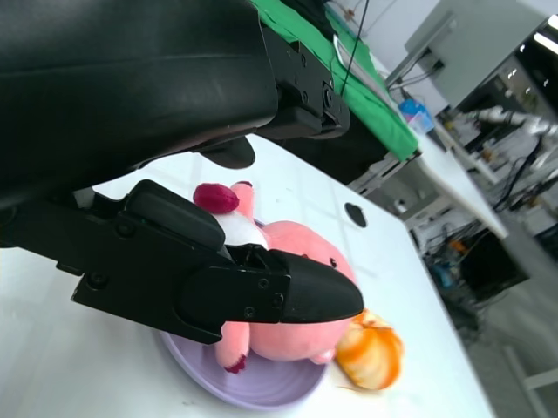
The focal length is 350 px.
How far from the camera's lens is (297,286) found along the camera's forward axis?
106 millimetres

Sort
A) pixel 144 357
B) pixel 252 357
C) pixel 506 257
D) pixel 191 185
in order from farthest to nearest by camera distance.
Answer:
pixel 506 257 > pixel 191 185 > pixel 252 357 > pixel 144 357

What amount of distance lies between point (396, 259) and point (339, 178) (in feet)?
1.43

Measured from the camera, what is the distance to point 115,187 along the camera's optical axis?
33.7cm

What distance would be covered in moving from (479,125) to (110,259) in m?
3.08

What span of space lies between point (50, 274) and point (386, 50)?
2161 millimetres

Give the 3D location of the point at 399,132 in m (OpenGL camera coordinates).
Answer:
(0.322, 0.213, -0.959)

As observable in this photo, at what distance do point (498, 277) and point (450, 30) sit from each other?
176.3 cm

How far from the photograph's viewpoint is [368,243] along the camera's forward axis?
62.6 centimetres

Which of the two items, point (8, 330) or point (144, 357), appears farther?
point (144, 357)

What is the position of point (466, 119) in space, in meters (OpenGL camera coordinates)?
(1.403, 0.690, -2.643)

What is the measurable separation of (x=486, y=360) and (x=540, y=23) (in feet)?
6.85

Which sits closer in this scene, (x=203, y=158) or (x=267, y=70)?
(x=267, y=70)

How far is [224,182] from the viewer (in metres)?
0.46

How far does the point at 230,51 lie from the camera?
0.07 m

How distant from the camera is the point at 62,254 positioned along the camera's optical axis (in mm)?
75

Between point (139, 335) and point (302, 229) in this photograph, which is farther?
point (302, 229)

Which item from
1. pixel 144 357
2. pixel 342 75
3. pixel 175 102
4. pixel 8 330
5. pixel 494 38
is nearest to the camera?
pixel 175 102

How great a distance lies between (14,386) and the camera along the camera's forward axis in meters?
0.20

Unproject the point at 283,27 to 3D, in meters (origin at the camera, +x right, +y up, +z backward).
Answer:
(0.000, 0.397, -0.750)

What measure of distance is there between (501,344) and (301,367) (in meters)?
2.96

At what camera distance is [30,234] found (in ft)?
0.23

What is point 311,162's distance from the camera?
1.00 m
